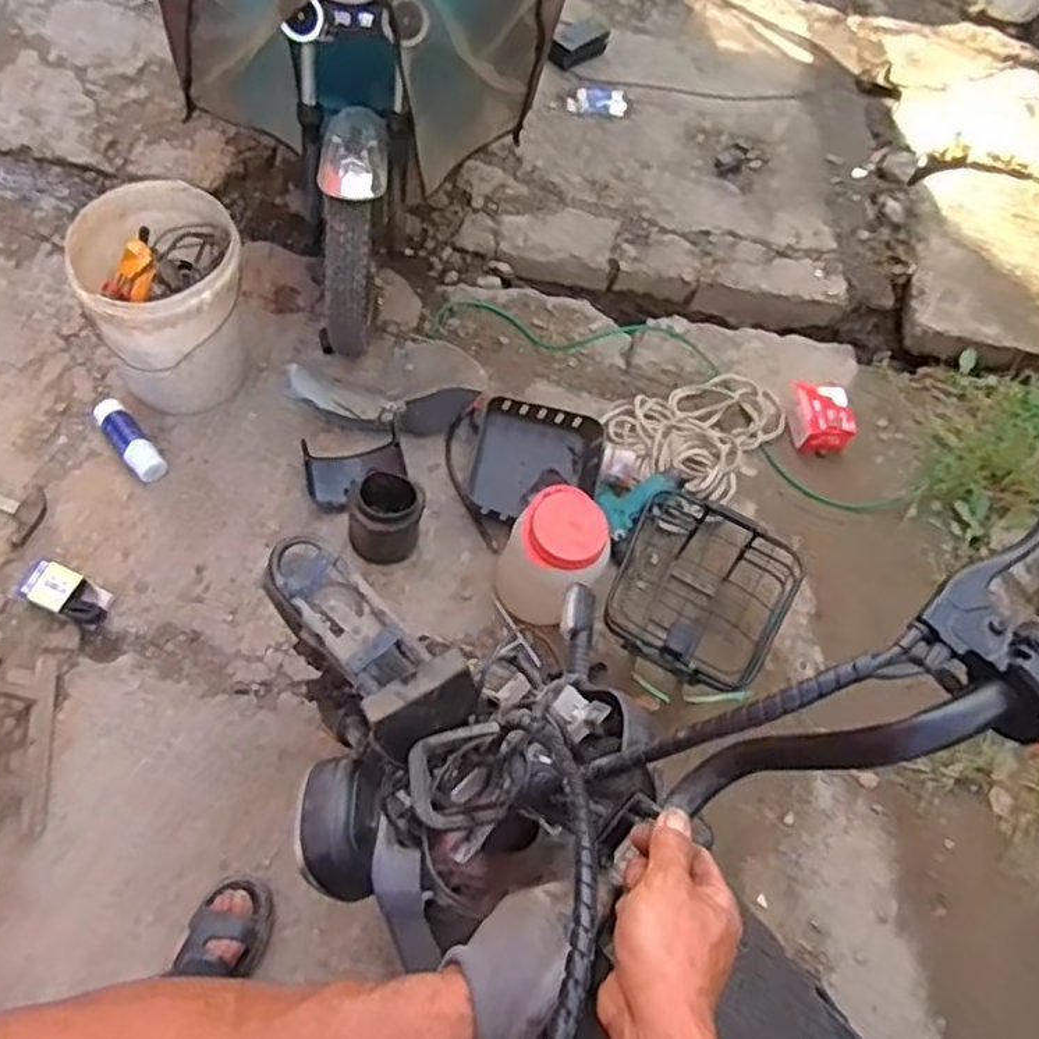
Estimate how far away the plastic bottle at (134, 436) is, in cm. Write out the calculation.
Opposite edges: (99, 402), (159, 479)
Actual span ~ 19.6 cm
Span in the image = sqrt((159 - 99)**2 + (479 - 402)**2) = 98 px
Focal length ~ 840 px
Distance = focal length * actual span / span in the image = 840 * 19.6 / 98 = 168.0 cm
